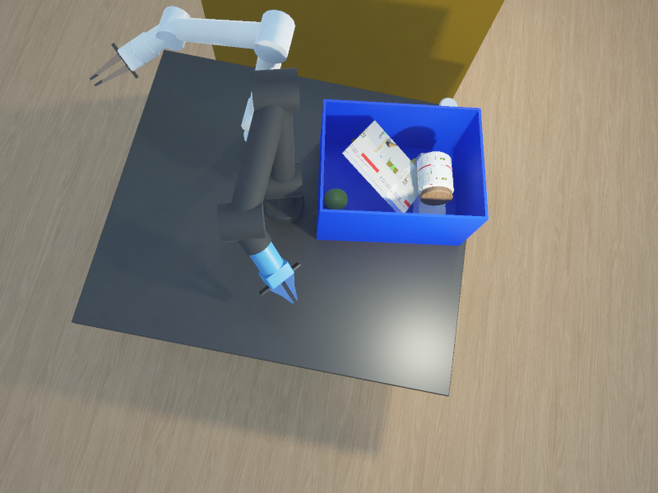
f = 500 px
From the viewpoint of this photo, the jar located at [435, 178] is 1.2 m away.
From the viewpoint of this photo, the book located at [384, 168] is 1.2 m away.
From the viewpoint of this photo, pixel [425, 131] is 1.4 m away.
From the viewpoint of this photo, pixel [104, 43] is 2.3 m away.
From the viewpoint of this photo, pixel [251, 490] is 1.8 m away.
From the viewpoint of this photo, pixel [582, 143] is 2.3 m away.
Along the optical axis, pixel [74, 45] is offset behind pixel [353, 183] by 0.9 m.
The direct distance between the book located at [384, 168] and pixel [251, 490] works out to 1.3 m.
